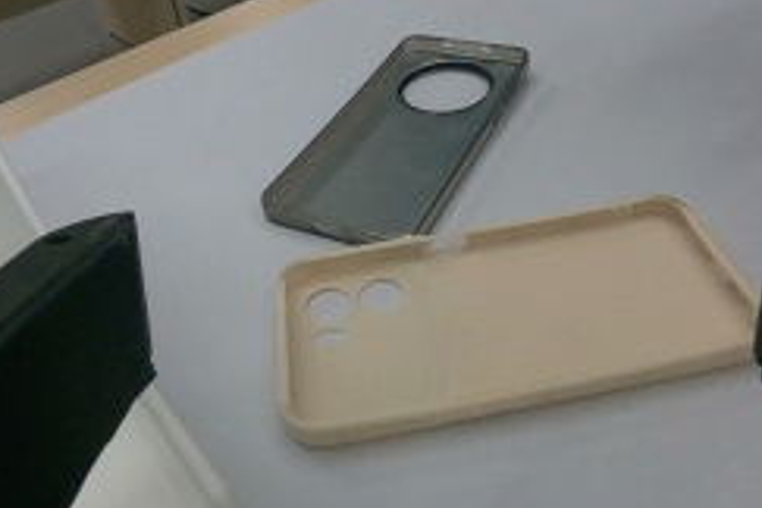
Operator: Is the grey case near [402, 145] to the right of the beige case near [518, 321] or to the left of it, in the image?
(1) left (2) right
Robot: 1
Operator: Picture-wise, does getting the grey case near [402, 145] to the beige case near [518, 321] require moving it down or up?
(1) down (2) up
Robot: 1
